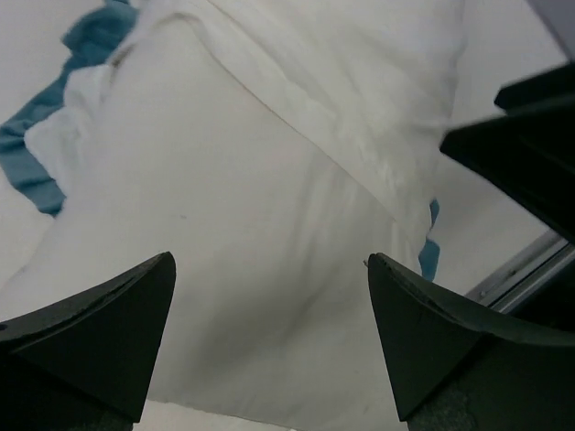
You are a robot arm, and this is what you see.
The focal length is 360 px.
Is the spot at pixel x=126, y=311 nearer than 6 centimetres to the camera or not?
No
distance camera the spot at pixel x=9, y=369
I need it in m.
0.06 metres
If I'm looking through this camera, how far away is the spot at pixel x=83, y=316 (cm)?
8 centimetres
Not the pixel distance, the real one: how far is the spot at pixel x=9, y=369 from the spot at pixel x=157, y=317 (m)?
0.07 metres
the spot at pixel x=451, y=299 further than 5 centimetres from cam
Yes
